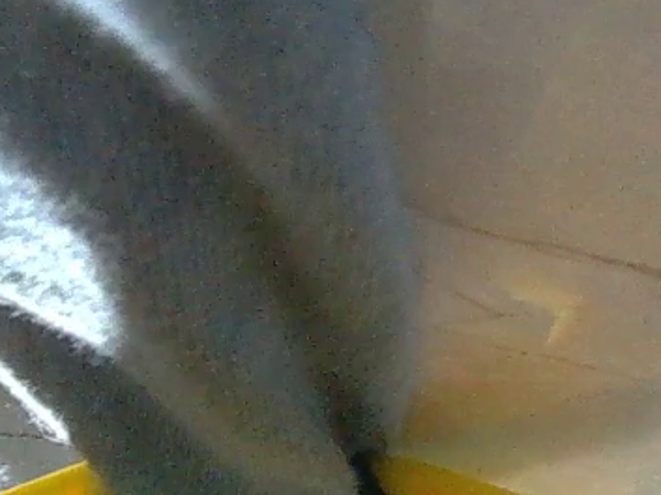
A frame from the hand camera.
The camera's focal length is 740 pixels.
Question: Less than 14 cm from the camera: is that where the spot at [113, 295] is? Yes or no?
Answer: yes

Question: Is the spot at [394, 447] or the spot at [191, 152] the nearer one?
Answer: the spot at [191, 152]

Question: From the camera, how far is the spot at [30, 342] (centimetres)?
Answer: roughly 7.7 cm

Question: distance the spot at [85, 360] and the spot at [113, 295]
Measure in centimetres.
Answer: roughly 1.1 cm

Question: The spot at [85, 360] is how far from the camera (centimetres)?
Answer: roughly 7.6 cm

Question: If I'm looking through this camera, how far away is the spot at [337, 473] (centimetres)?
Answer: roughly 8.3 cm

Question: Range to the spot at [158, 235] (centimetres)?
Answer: roughly 6.6 cm

